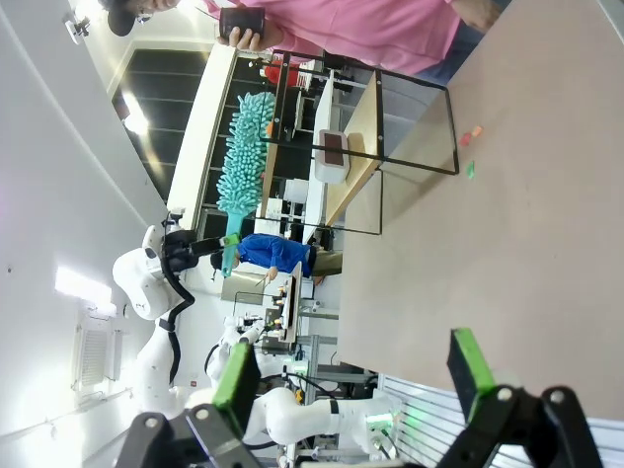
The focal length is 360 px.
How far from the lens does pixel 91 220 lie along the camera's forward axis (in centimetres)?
251.6

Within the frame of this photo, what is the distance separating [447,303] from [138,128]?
15.241 ft

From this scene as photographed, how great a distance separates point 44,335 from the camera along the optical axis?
189.9cm

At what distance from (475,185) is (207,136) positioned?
14.254 feet

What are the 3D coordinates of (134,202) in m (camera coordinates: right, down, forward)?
(-1.813, -0.327, 3.372)

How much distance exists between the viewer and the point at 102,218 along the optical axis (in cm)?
269.8

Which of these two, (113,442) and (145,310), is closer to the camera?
(145,310)

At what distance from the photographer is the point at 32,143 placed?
5.268ft

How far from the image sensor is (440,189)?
628 mm

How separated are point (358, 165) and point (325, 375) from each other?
171.8 centimetres

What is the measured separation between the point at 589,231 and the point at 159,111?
15.970ft

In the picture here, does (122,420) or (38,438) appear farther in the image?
(122,420)

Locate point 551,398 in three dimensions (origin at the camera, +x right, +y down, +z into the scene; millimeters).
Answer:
(65, 44, 74)

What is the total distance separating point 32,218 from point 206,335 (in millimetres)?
3195

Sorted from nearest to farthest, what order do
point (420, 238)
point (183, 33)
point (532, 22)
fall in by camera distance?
1. point (532, 22)
2. point (420, 238)
3. point (183, 33)

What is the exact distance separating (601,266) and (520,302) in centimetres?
12.9

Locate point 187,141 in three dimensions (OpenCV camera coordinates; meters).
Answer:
(-1.598, -1.194, 4.330)

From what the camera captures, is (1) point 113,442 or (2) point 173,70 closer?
(1) point 113,442

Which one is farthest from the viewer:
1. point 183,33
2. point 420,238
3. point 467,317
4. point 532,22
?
point 183,33

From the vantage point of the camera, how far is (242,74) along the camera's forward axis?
14.821 feet

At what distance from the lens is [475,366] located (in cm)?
9.8

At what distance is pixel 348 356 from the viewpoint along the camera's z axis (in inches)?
43.39

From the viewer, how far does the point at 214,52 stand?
433.9 cm
